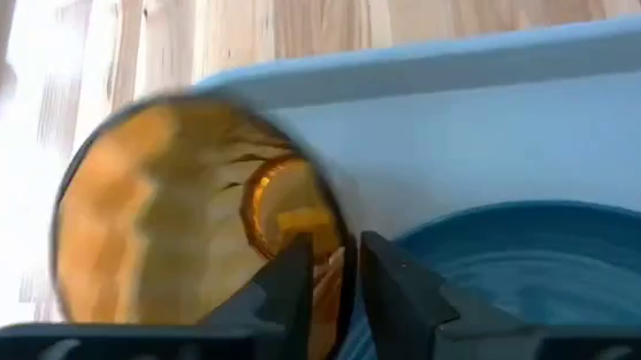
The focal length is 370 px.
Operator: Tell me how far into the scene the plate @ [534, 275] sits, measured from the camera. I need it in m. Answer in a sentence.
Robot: Looking through the camera, the plate @ [534, 275] is about 0.189 metres away.
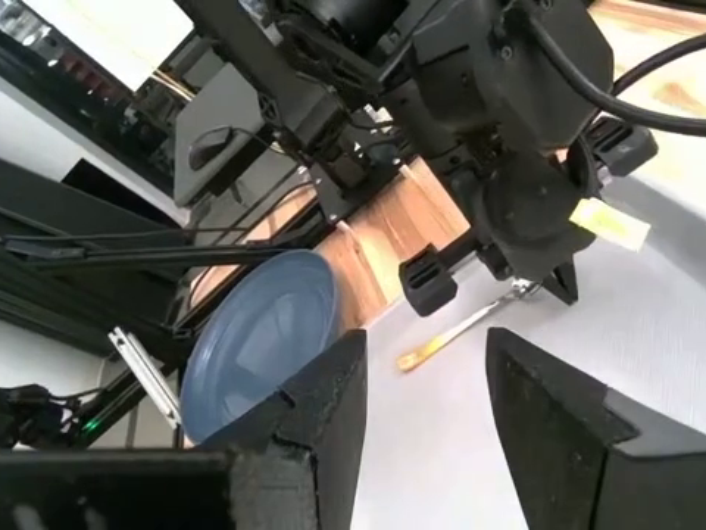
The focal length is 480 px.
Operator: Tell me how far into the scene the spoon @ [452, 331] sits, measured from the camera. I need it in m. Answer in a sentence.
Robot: Looking through the camera, the spoon @ [452, 331] is about 0.413 metres away.
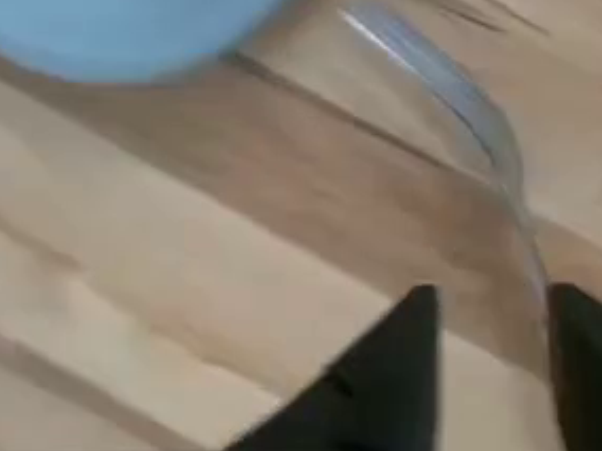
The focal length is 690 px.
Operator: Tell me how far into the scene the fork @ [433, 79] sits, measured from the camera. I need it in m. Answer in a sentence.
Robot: Looking through the camera, the fork @ [433, 79] is about 0.169 metres away.
